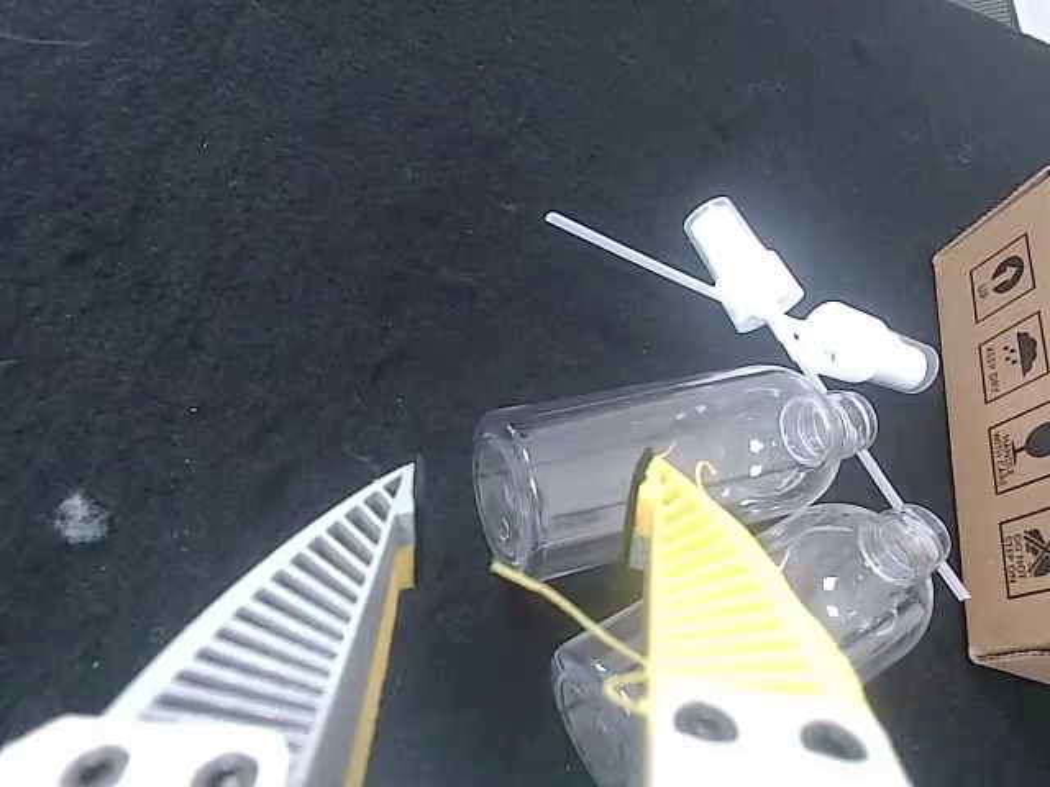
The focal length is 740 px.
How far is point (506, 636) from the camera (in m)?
0.18
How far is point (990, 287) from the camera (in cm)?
25.6
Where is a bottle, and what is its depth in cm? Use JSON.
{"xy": [555, 463], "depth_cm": 16.7}
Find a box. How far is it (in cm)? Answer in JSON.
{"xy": [993, 271], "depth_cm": 25.7}
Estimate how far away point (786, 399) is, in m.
0.20
